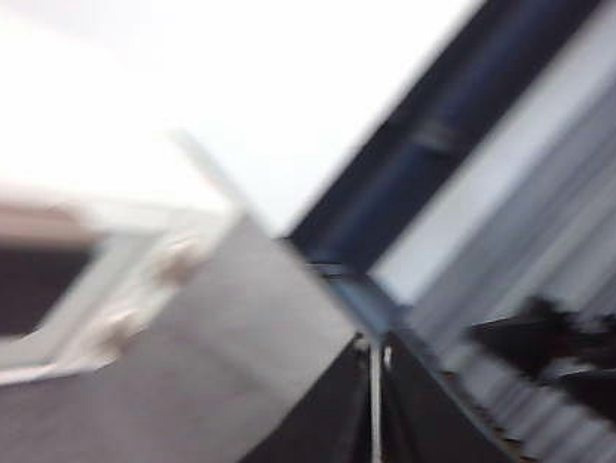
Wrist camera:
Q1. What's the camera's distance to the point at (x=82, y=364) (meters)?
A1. 0.55

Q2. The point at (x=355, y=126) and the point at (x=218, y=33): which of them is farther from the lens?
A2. point at (x=355, y=126)

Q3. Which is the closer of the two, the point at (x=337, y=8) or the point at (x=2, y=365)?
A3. point at (x=2, y=365)

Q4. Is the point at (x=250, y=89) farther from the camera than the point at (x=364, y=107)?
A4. Nope.

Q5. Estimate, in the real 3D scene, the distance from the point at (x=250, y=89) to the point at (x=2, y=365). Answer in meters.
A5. 0.96

